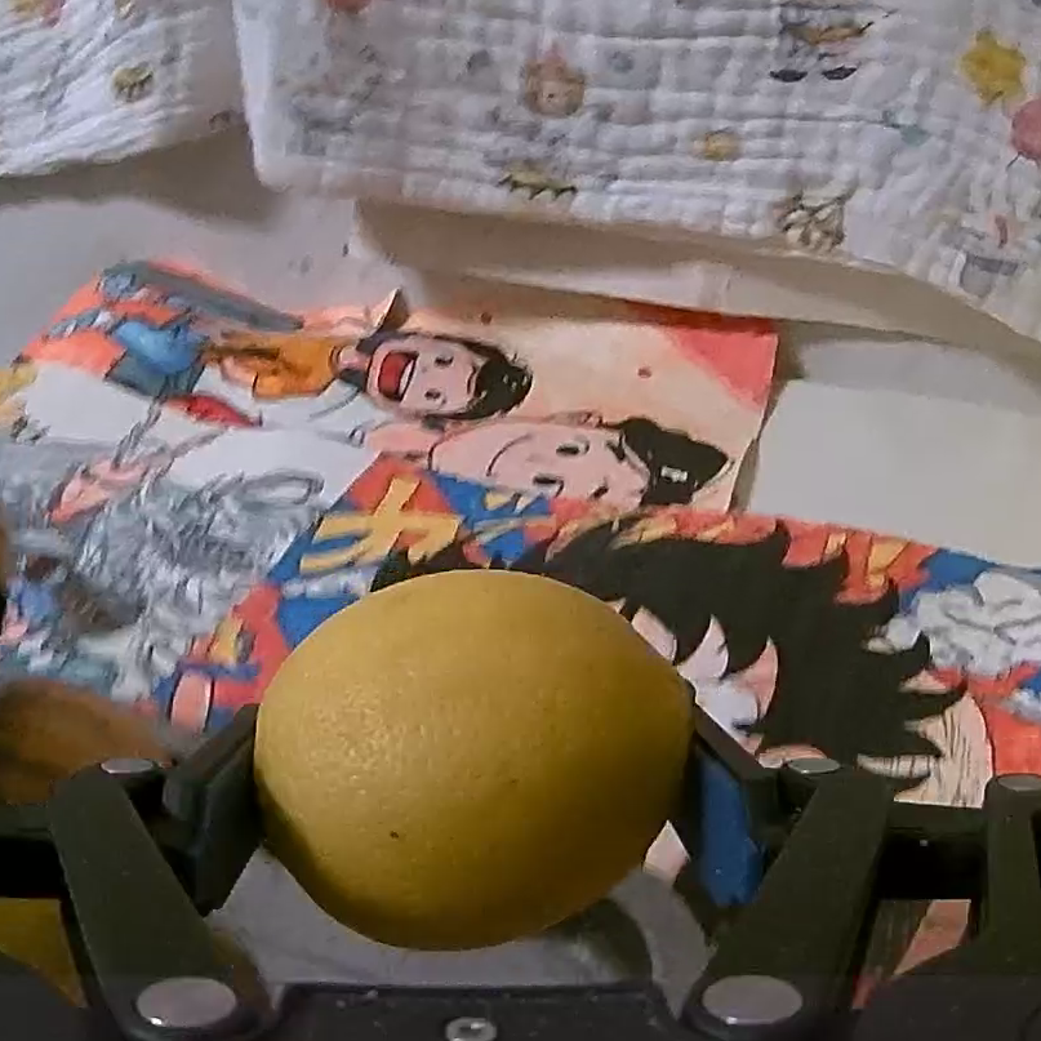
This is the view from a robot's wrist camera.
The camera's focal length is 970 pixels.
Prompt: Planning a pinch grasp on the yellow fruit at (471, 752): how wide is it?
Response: 0.052 meters

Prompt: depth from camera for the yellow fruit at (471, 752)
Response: 0.105 meters

